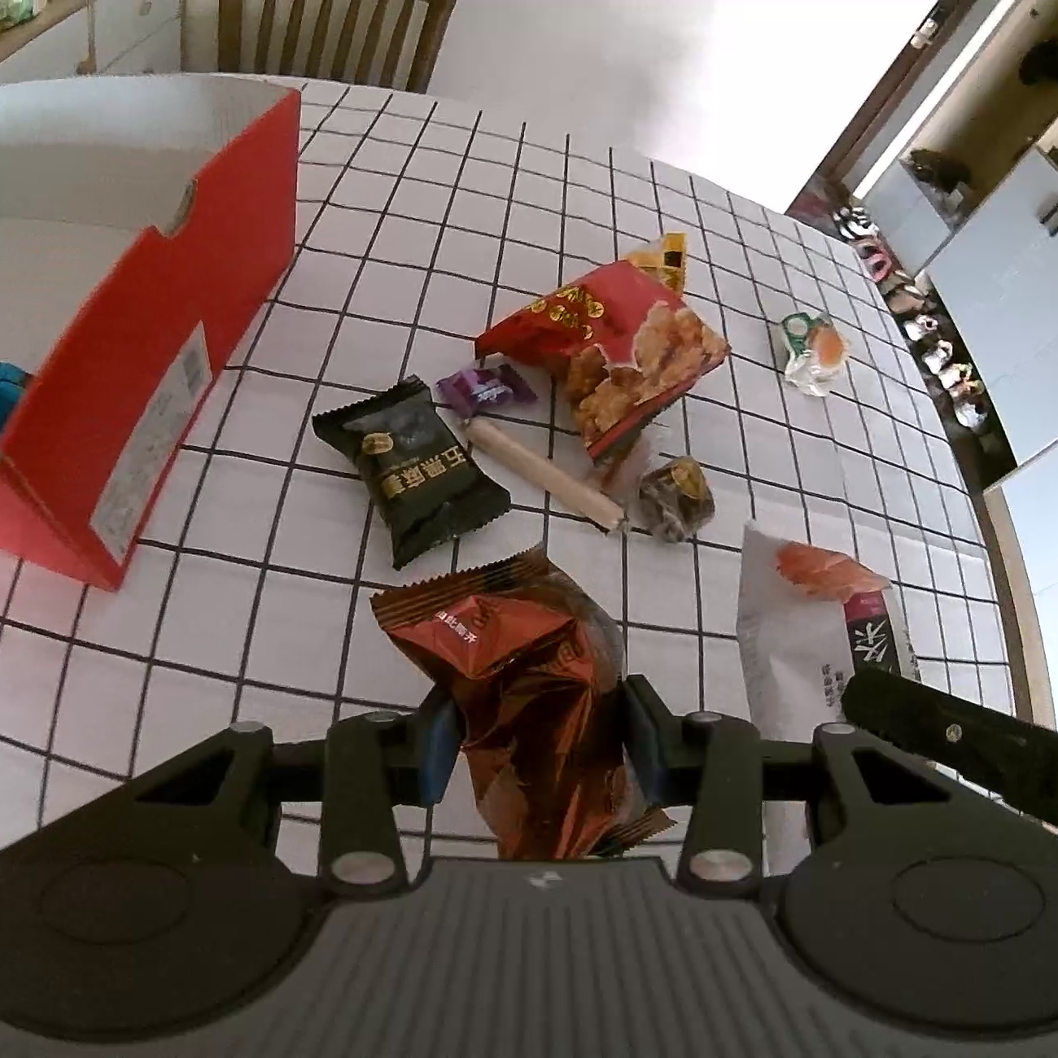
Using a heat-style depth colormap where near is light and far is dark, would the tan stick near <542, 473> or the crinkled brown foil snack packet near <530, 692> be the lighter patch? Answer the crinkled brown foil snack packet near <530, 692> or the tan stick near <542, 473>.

the crinkled brown foil snack packet

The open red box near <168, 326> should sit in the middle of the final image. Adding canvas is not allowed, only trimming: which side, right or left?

right

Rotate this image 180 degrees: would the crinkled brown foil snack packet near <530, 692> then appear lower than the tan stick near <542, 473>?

no

